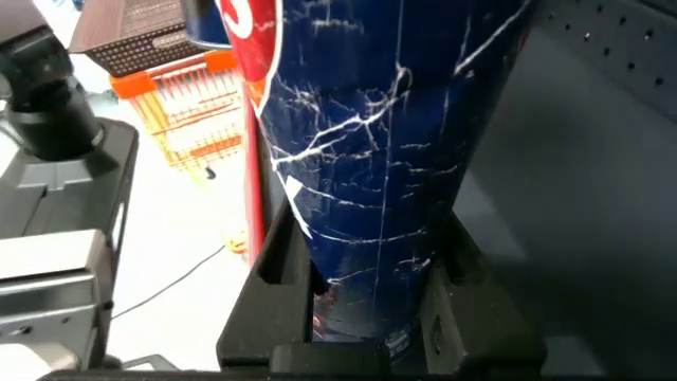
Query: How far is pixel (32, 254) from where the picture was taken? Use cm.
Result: 34.6 cm.
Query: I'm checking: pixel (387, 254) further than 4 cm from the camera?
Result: yes
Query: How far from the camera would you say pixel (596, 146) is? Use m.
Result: Roughly 0.246 m.
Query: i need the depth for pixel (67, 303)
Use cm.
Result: Pixel (67, 303) sits about 33.2 cm away.
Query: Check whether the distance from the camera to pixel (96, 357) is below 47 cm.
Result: yes
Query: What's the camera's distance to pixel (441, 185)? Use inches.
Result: It's 2.6 in away.
